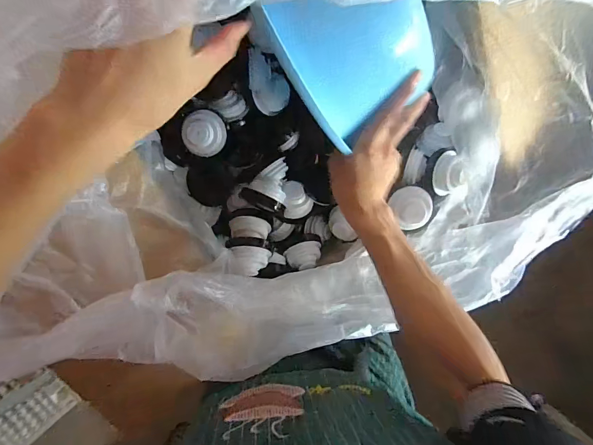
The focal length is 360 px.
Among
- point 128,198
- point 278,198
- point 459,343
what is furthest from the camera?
point 278,198

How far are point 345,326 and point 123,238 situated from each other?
27.8cm

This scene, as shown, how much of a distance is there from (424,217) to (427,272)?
0.18 metres

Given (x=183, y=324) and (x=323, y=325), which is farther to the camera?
(x=323, y=325)

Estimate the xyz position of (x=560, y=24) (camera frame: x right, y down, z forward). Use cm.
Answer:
(35.1, -26.3, 47.6)

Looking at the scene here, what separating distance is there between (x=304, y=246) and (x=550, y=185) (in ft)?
1.27

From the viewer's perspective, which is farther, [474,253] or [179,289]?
[474,253]

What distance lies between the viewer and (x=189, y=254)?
1.508ft

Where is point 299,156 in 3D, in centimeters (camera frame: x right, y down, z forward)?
(0.6, -12.8, 69.5)

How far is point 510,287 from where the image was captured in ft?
1.45

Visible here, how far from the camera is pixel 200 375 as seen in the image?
37.0 cm

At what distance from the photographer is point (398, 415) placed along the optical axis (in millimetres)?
324

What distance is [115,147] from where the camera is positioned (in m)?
0.23

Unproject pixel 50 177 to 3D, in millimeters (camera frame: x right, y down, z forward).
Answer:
(-146, -27, 212)

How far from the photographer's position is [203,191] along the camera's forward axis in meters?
0.60

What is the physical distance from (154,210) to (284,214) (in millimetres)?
223

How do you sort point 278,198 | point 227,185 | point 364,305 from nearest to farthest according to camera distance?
1. point 364,305
2. point 278,198
3. point 227,185

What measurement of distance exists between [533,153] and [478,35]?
192 mm

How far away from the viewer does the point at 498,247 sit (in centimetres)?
46.6

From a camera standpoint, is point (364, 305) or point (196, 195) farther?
point (196, 195)

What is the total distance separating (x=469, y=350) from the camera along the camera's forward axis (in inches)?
13.54

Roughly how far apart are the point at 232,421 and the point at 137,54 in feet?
0.96

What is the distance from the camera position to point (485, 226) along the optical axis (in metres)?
0.53
